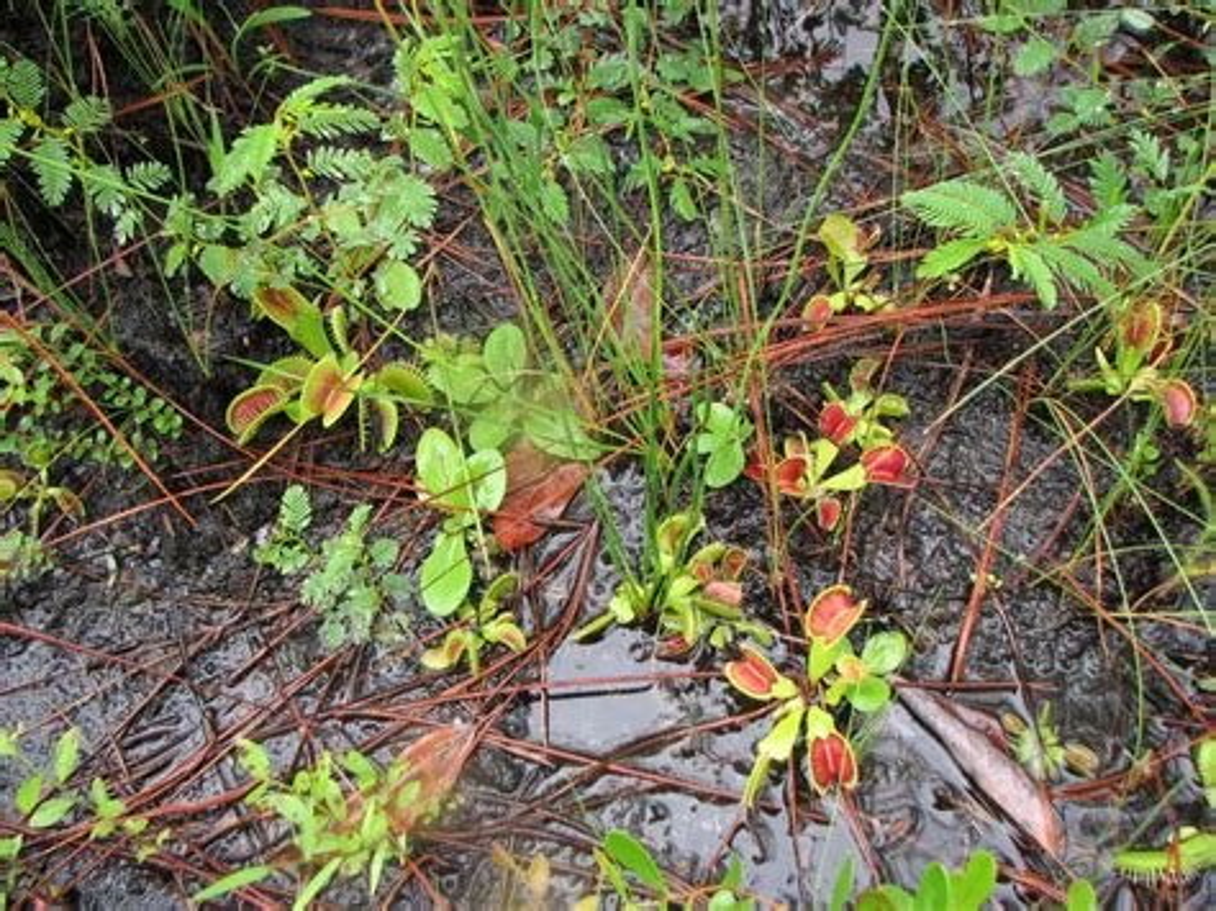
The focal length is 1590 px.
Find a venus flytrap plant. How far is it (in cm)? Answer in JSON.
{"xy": [819, 691], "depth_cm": 66.7}
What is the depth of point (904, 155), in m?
0.797
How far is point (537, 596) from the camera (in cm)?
70.7
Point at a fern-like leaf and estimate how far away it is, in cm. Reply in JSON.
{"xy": [963, 209], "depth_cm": 66.8}
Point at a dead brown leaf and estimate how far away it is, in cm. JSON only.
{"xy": [534, 496], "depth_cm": 72.2}
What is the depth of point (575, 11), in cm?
80.6
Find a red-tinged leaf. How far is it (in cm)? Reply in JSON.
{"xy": [988, 768], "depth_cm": 65.0}
